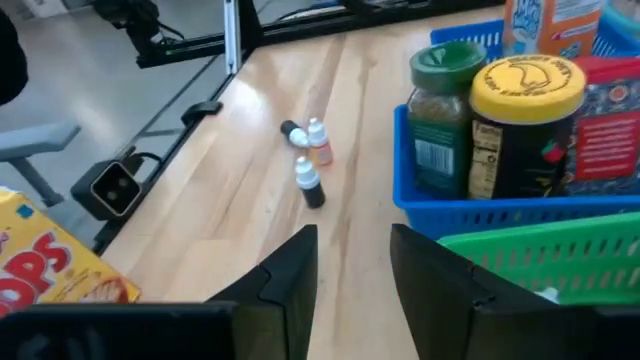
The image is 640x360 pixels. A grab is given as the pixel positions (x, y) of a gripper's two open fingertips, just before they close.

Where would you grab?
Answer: [[306, 152], [335, 145]]

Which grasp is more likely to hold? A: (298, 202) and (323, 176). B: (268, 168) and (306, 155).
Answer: A

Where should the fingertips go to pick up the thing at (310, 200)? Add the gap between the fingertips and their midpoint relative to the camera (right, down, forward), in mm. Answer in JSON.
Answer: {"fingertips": [[289, 196], [332, 182]], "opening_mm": 39, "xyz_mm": [-9, 5, 275]}

